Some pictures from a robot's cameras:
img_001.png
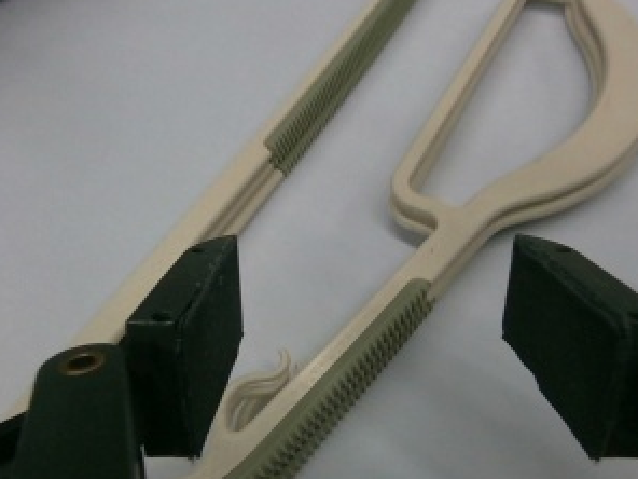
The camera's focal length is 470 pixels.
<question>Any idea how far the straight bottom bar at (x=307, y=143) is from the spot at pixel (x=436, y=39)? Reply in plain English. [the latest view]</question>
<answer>The Euclidean distance from the straight bottom bar at (x=307, y=143) to the spot at pixel (x=436, y=39) measures 3.4 in.</answer>
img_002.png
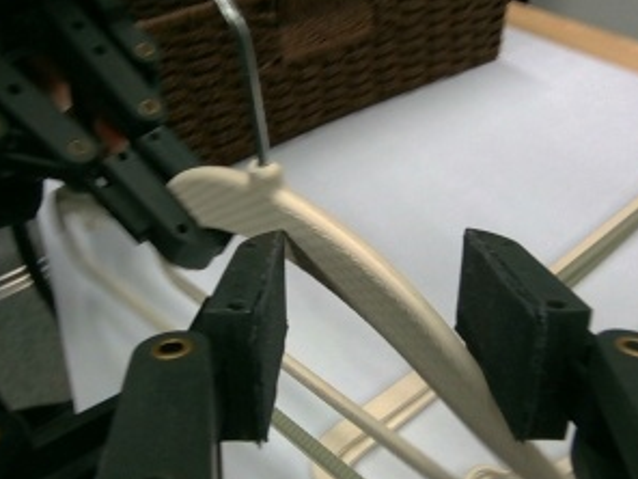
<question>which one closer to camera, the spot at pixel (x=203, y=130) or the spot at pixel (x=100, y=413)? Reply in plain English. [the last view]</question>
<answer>In the comparison between the spot at pixel (x=203, y=130) and the spot at pixel (x=100, y=413), the closer to the camera is the spot at pixel (x=100, y=413).</answer>
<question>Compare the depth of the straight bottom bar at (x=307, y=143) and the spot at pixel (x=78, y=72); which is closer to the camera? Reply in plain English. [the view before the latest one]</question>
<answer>Checking the straight bottom bar at (x=307, y=143) against the spot at pixel (x=78, y=72), the one with less depth is the straight bottom bar at (x=307, y=143).</answer>
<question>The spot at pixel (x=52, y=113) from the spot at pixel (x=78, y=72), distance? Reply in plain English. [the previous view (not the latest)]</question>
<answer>The estimated distance from the spot at pixel (x=78, y=72) to the spot at pixel (x=52, y=113) is 1.2 in.</answer>
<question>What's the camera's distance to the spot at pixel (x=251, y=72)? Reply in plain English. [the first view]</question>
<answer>The camera sees the spot at pixel (x=251, y=72) at a depth of 8.7 in.</answer>
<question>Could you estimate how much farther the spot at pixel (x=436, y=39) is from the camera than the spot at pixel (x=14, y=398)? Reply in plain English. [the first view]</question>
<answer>The spot at pixel (x=436, y=39) sits deeper in the scene than the spot at pixel (x=14, y=398), by 2.7 in.</answer>
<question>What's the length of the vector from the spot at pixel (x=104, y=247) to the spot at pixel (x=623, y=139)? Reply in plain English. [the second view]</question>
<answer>The estimated distance from the spot at pixel (x=623, y=139) to the spot at pixel (x=104, y=247) is 15.3 in.</answer>
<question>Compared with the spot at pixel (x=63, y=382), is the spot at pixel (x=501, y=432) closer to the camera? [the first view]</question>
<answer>no</answer>
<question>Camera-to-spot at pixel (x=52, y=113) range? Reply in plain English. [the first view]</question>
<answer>The scene depth at the spot at pixel (x=52, y=113) is 8.9 in.</answer>
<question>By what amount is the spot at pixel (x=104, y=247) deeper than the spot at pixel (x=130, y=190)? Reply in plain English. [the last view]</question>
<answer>The depth of the spot at pixel (x=104, y=247) exceeds that of the spot at pixel (x=130, y=190) by 7.9 in.</answer>
